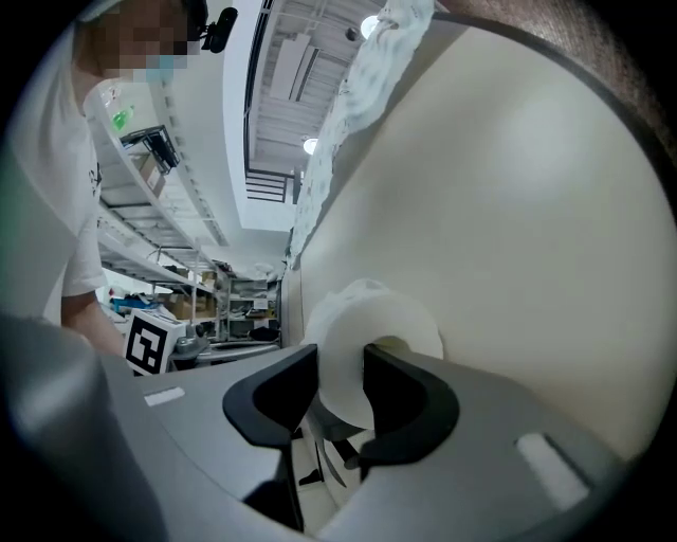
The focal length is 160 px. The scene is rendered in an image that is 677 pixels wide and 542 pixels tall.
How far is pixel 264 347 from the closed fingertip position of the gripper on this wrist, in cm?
11.7

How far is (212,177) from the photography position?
55.44 inches

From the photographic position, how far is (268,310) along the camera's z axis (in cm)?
310.5

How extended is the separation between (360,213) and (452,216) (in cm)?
17.1

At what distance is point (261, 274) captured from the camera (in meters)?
3.201

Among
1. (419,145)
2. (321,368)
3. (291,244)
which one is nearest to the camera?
(321,368)

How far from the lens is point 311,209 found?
0.582 m

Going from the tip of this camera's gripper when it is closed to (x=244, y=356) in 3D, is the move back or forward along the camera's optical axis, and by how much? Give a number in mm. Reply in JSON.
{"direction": "forward", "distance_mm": 42}

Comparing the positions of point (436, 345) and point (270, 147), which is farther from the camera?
point (270, 147)

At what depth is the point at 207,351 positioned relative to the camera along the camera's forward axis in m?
0.140

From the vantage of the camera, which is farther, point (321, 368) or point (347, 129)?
point (347, 129)

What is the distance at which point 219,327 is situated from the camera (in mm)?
2181

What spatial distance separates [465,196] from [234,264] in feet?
12.916

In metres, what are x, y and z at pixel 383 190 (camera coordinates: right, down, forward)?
(0.061, -0.109, 0.212)

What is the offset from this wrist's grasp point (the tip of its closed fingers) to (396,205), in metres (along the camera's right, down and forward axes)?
(0.077, -0.129, 0.083)

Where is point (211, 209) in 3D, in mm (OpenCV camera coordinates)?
(-1964, -870, 1961)

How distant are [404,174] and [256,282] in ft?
11.857

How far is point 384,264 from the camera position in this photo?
20.8 centimetres

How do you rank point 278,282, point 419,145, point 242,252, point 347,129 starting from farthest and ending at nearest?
point 242,252 > point 278,282 > point 347,129 > point 419,145

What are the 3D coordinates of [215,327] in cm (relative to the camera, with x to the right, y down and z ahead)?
(-199.8, 97.8, 207.9)

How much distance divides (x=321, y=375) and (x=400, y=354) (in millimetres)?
54

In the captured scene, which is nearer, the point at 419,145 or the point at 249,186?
the point at 419,145

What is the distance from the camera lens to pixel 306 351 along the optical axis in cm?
9.3

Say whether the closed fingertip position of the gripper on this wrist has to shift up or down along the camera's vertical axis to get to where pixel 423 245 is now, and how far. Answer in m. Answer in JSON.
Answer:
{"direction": "up", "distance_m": 0.075}

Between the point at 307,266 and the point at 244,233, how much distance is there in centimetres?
263.3

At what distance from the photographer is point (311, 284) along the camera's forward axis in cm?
58.6

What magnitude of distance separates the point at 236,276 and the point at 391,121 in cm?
369.6
